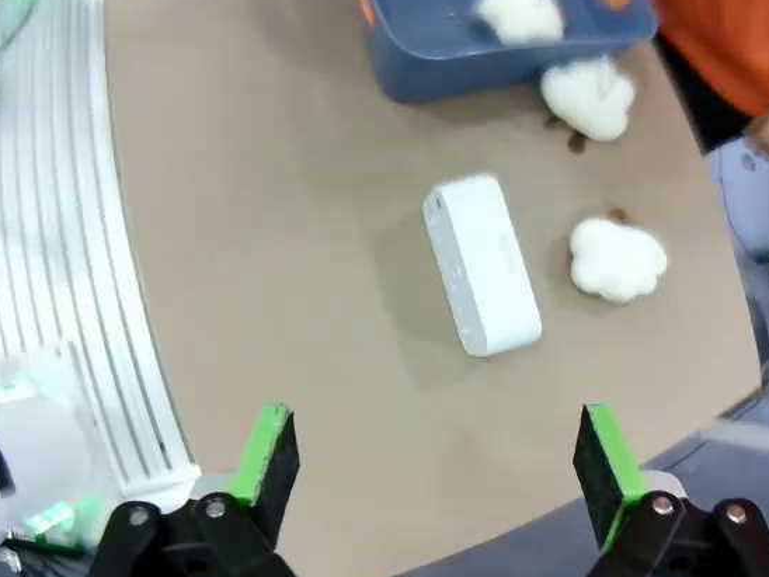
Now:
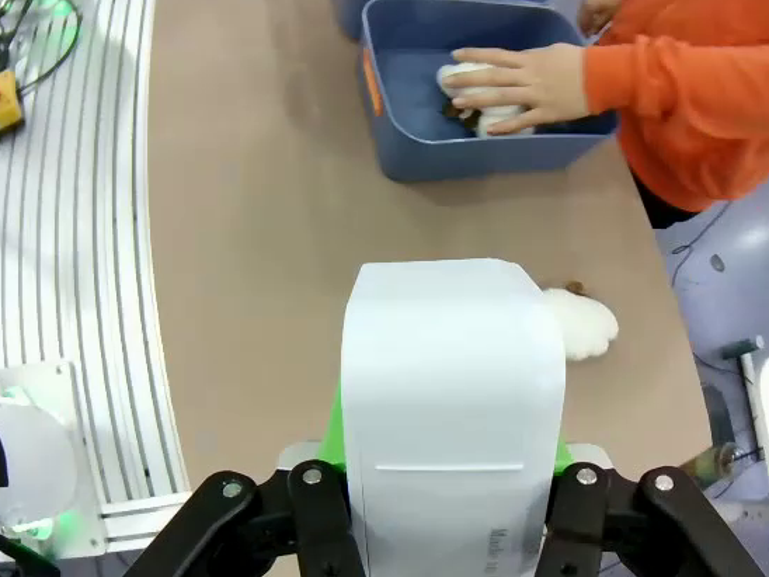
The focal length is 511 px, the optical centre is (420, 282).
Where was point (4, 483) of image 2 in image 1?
[12, 489]
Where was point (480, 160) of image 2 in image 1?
[495, 74]
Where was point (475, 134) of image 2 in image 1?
[488, 38]
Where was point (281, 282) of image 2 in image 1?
[276, 235]
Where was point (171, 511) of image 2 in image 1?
[192, 484]
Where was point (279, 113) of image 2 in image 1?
[258, 38]
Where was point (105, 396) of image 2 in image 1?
[110, 372]
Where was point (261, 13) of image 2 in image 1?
out of view
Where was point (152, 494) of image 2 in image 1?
[169, 468]
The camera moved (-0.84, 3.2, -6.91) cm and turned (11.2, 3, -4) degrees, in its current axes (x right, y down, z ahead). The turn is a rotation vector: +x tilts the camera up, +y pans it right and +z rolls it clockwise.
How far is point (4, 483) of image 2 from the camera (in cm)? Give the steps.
Same point in image 1: (12, 489)
Lens distortion: too large to triangulate
Estimated depth ≈ 32.6 cm
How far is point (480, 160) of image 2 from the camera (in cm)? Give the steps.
Same point in image 1: (495, 74)
Lens distortion: too large to triangulate
Estimated depth ≈ 52.6 cm
